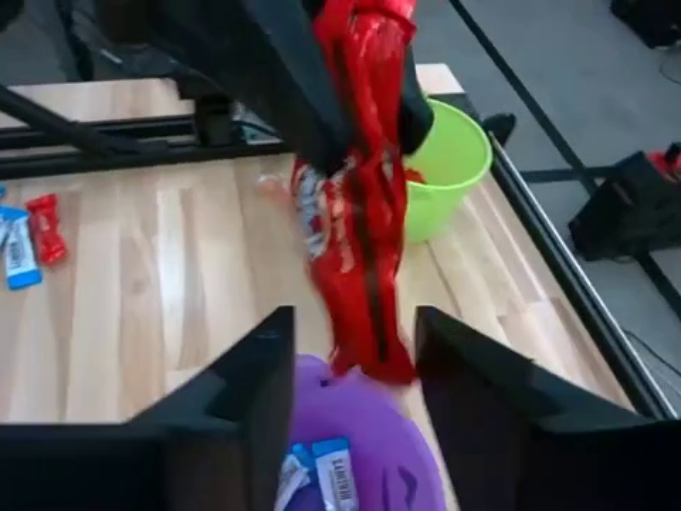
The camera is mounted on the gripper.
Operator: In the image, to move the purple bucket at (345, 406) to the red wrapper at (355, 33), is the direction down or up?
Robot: Up.
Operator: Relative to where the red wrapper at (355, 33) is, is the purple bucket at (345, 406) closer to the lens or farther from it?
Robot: Farther.
